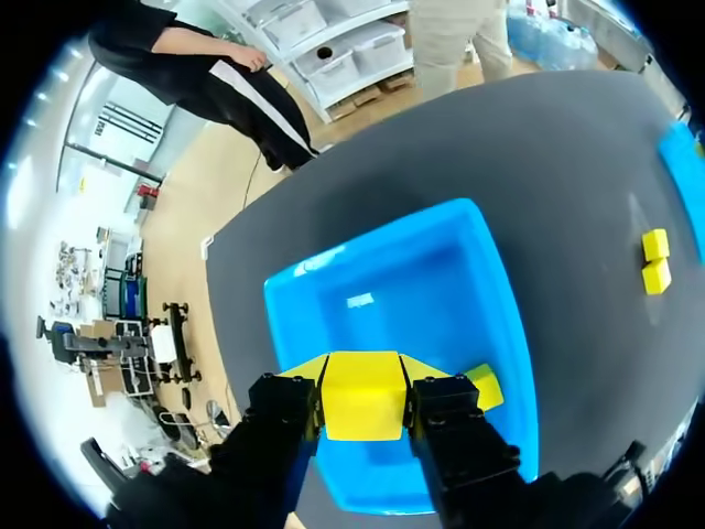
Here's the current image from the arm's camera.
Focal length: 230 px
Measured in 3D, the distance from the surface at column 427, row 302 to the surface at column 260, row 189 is 144.2 cm.
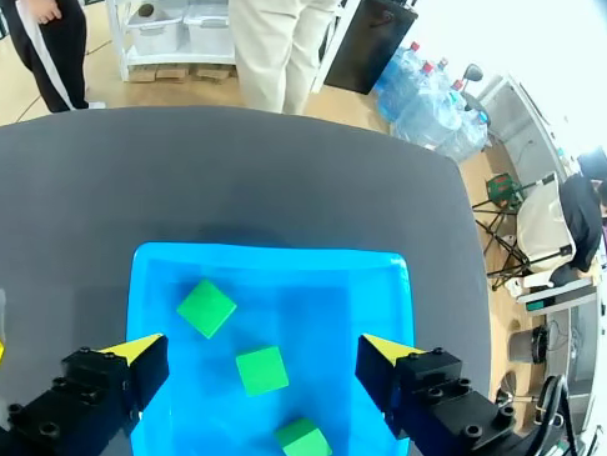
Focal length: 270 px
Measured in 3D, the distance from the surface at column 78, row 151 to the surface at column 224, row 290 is 21.9 cm.
